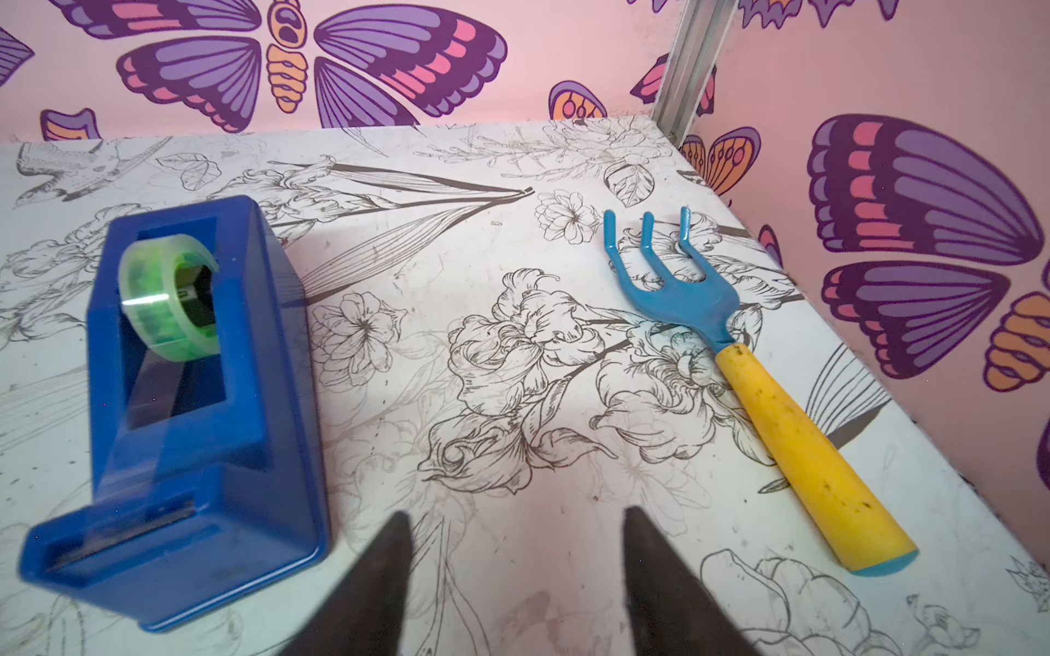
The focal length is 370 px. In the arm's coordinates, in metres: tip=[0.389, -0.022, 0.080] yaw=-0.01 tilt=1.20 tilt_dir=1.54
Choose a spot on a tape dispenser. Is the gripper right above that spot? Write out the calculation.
Tape dispenser: pixel (262, 410)
Going straight down, the gripper lands at: (511, 583)
Gap right in the picture ≈ -0.092 m
Gap up in the picture ≈ 0.041 m
Picture right, in the arm's axes = (cos(yaw), sin(yaw)) = (cos(-0.01), sin(-0.01)) = (1.000, -0.010)
Picture up, in the arm's axes = (-sin(yaw), cos(yaw)) = (0.010, 1.000)
Move = gap right × picture right + gap up × picture up = -0.092 × (1.000, -0.010) + 0.041 × (0.010, 1.000) = (-0.092, 0.042) m
Goal = tip + move = (0.389, -0.022) + (-0.092, 0.042) = (0.297, 0.020) m
Length of the move = √((-0.092)² + 0.042²) = 0.101 m
Lined up (within 0.02 m)? 0.101 ≥ 0.02, so no
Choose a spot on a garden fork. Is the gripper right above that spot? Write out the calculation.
Garden fork: pixel (795, 431)
Going straight down, the gripper lands at: (511, 583)
Gap right in the picture ≈ 0.129 m
Gap up in the picture ≈ 0.053 m
Picture right, in the arm's axes = (cos(yaw), sin(yaw)) = (cos(-0.01), sin(-0.01)) = (1.000, -0.010)
Picture up, in the arm's axes = (-sin(yaw), cos(yaw)) = (0.010, 1.000)
Move = gap right × picture right + gap up × picture up = 0.129 × (1.000, -0.010) + 0.053 × (0.010, 1.000) = (0.130, 0.052) m
Goal = tip + move = (0.389, -0.022) + (0.130, 0.052) = (0.519, 0.030) m
Length of the move = √(0.130² + 0.052²) = 0.140 m
Lined up (within 0.02 m)? 0.140 ≥ 0.02, so no
